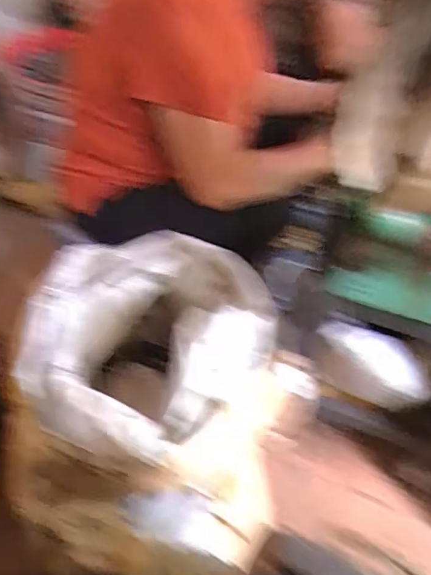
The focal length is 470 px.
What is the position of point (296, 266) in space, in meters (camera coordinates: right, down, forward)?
(0.121, -0.027, 0.779)

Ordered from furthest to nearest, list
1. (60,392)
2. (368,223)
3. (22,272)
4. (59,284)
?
(22,272) > (59,284) > (368,223) > (60,392)

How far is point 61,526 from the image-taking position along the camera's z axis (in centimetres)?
58.2

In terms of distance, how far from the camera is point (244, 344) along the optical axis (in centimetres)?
61.6

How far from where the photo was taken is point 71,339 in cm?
73.5

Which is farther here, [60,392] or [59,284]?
[59,284]

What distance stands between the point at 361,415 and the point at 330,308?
0.787 feet

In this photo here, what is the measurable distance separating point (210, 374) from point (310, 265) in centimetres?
27.7

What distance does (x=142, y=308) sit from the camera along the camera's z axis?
81.3 centimetres

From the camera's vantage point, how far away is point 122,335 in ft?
2.644

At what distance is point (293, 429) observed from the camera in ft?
3.238

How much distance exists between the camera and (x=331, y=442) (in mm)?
1051

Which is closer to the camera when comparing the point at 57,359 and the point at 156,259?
the point at 57,359

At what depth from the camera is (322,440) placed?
1051mm

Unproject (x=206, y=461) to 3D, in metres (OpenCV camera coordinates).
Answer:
(-0.011, 0.202, 0.527)

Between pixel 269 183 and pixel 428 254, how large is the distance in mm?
321

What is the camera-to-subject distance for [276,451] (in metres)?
1.001

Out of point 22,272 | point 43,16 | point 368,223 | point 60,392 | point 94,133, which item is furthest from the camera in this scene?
point 43,16

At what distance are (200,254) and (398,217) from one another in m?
0.288

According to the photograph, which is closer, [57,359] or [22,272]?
[57,359]

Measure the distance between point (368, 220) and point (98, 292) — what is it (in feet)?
1.372

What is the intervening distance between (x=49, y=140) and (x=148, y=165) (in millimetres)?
738

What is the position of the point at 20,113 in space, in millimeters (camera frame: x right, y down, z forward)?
(-597, -520, 1414)
